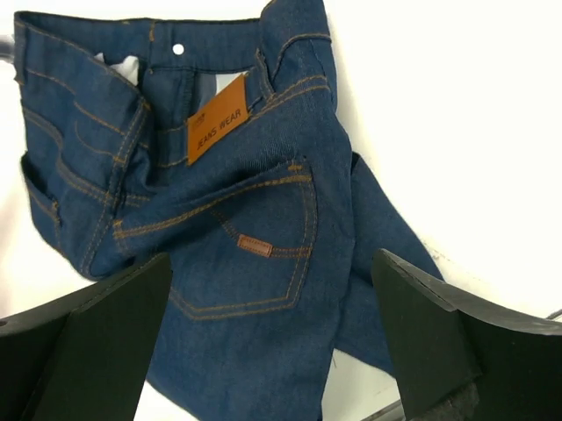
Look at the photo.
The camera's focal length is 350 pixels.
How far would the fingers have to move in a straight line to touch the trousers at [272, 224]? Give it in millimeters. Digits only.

99

